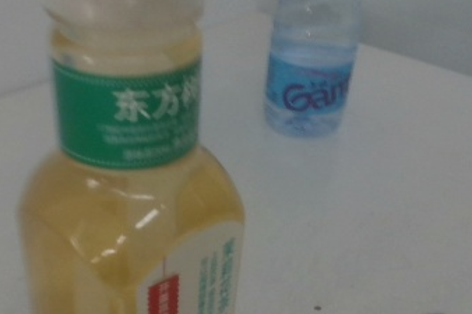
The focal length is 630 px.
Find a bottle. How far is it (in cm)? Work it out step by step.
Location: (316, 28)
Endpoints: (271, 40), (355, 50)
Size in pixels = √((355 - 271)² + (50 - 40)²) = 85 px
Real size ≈ 6.0 cm
Distance from the camera = focal length × real size / size in pixels = 630 × 6.0 / 85 = 44.5 cm
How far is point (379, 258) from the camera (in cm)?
37.3
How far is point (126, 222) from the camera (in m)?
0.172
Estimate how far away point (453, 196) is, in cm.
42.5
